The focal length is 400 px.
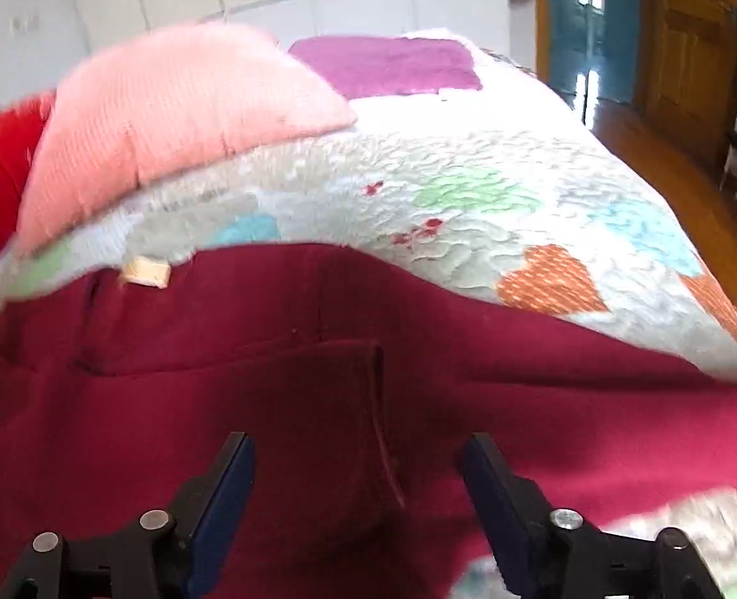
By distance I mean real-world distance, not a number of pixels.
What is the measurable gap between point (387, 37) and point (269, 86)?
1.618 ft

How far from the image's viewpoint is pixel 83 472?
0.478 ft

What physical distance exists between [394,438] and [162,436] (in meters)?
0.108

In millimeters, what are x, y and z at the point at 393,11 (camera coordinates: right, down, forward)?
(124, -1274, 1413)

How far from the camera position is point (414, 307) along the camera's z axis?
191 millimetres

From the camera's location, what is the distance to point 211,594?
10.6 cm

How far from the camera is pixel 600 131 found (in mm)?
1820

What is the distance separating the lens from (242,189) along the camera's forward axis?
338 millimetres

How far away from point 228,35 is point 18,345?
0.405 metres

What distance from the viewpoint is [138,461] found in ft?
0.492

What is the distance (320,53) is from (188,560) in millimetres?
760

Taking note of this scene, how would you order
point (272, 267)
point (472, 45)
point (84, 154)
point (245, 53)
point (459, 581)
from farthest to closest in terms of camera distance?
point (472, 45), point (245, 53), point (84, 154), point (272, 267), point (459, 581)

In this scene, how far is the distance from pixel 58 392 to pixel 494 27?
197.0 centimetres

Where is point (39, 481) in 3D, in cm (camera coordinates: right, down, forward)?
(-17.6, 9.2, 14.1)

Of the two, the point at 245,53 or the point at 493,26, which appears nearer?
the point at 245,53

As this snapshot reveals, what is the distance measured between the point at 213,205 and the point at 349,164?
0.413ft

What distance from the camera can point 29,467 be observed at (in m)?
0.147

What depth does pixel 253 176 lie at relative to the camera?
35.3cm

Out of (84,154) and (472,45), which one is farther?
(472,45)

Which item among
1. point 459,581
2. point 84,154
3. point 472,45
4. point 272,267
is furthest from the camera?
point 472,45

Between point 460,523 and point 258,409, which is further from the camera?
point 258,409

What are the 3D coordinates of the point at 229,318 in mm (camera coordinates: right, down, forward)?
(-77, 10, 210)

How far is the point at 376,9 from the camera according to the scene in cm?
140.7
